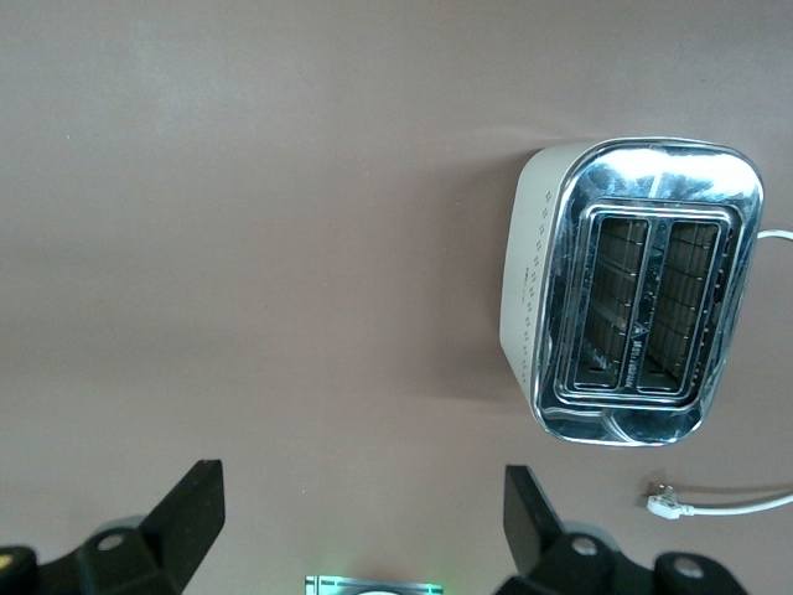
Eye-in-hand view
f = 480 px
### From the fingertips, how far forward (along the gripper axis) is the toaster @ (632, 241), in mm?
About 219 millimetres.

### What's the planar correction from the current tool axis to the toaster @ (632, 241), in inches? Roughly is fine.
8 inches to the right, 3 inches up.

